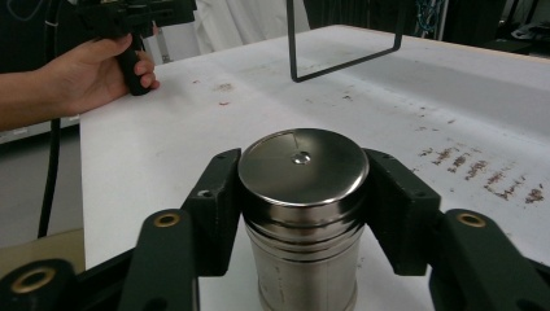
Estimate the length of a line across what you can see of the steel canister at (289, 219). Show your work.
Real size ≈ 3.5 cm
Endpoints: (244, 219), (363, 219)
Size in pixels = 363 - 244 = 119 px
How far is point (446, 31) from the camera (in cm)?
212.3
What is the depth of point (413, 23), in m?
1.953
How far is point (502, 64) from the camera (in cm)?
35.0
